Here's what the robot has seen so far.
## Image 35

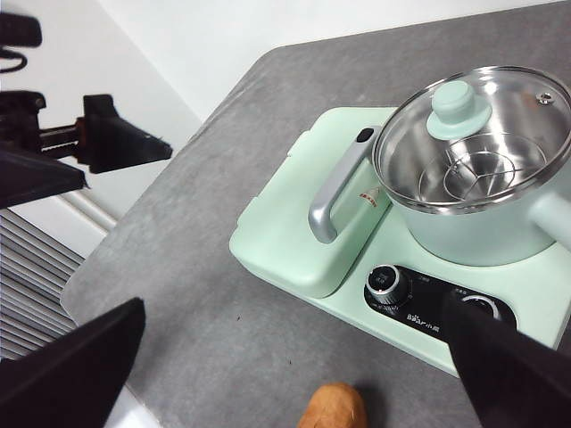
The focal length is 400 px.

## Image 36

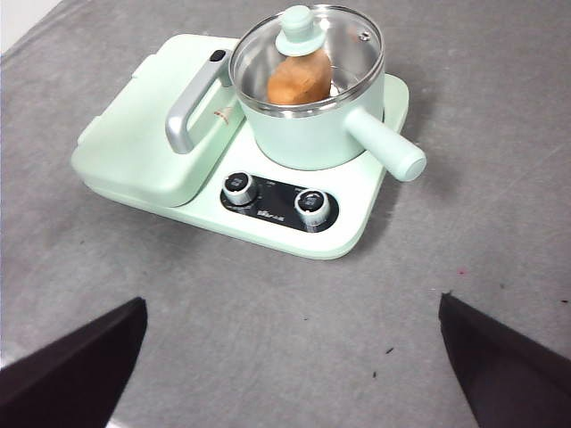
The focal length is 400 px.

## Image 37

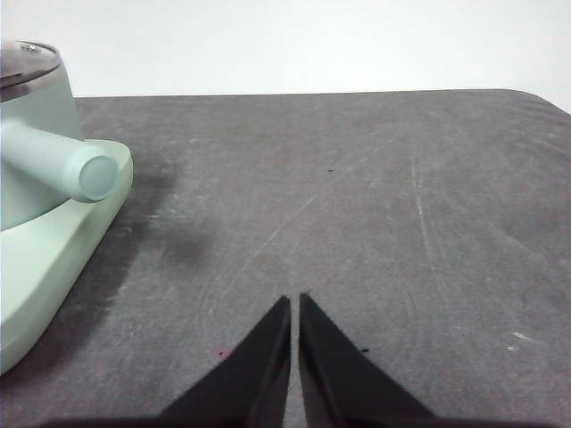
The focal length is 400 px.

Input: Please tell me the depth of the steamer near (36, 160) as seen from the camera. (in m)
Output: 0.226 meters
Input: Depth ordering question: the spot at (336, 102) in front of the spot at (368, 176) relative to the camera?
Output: no
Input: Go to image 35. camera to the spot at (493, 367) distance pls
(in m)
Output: 0.095 meters
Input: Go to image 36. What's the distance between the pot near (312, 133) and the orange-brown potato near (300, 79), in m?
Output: 0.058 meters
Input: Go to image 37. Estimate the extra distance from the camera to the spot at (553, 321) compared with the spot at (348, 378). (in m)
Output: 0.194 meters
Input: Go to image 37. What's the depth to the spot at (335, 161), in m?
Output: 0.475 meters
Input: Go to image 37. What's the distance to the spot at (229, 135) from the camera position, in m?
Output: 0.540 meters
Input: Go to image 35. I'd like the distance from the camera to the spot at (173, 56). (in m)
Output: 1.283 meters
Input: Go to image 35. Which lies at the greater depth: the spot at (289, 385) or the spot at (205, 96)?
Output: the spot at (205, 96)
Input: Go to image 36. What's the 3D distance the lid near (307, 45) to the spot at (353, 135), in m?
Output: 0.095 meters
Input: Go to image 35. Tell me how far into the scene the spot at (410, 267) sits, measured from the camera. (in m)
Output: 0.385 meters
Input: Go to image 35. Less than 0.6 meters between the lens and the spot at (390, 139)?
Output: yes
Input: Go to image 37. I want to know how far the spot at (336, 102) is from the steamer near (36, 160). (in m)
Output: 0.504 meters
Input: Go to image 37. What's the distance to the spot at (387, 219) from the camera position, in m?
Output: 0.374 meters
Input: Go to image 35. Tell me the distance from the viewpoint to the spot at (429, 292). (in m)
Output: 0.358 meters
